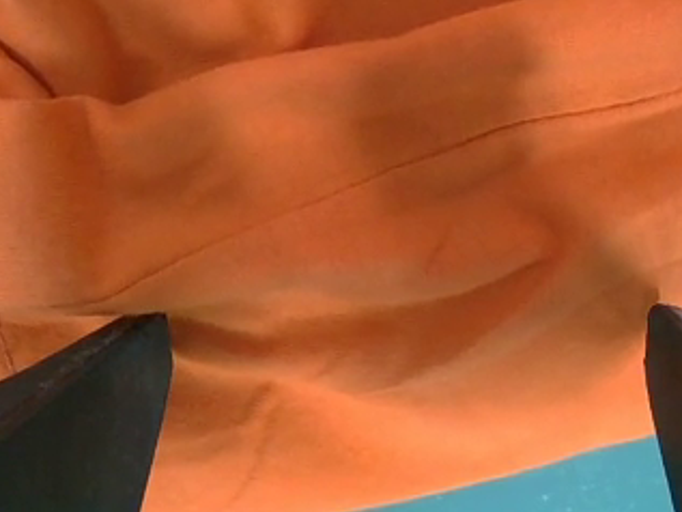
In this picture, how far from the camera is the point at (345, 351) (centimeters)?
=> around 15.0cm
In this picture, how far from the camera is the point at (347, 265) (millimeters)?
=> around 136mm
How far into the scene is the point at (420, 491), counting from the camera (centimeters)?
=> around 17.4cm
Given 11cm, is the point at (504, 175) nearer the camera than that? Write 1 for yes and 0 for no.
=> 0
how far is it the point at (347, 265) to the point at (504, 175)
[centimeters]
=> around 3.0cm
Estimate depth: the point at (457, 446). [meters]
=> around 0.166m
